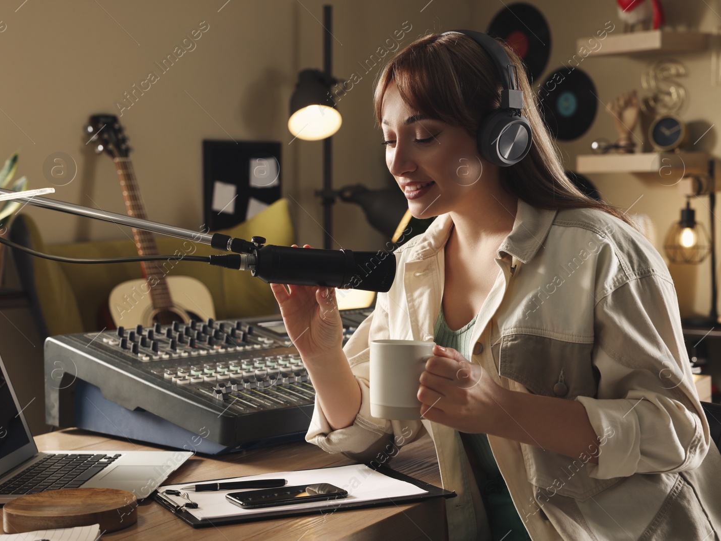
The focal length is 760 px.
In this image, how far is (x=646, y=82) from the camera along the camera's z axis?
13.3ft

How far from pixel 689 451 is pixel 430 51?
0.68 m

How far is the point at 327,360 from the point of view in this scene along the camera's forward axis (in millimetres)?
1171

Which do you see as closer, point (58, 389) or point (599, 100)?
point (58, 389)

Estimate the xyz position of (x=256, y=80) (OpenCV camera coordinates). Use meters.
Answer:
(-0.49, -0.89, 3.55)

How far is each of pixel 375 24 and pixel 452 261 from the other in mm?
3054

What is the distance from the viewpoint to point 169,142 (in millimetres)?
3216

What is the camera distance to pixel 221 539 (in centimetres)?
86

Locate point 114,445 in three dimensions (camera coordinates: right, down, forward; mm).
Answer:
(-405, 289, 1250)

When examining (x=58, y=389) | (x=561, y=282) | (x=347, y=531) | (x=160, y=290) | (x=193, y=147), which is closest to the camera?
(x=347, y=531)

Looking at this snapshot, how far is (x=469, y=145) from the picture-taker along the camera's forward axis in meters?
1.17

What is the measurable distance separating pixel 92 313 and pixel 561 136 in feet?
9.40

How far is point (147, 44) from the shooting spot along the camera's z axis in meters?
3.08

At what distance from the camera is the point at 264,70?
3.58 metres

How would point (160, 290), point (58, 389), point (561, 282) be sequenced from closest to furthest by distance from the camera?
point (561, 282), point (58, 389), point (160, 290)

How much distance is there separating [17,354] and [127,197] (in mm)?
686

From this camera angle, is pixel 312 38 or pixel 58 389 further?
pixel 312 38

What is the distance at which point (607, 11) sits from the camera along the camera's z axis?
4.18m

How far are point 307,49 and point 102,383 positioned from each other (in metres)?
2.78

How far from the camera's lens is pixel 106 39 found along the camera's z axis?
9.64 feet

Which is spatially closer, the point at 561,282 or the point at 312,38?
the point at 561,282

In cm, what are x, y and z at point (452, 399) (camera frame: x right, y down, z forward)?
(11, 16, 91)

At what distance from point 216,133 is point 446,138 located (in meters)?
2.39
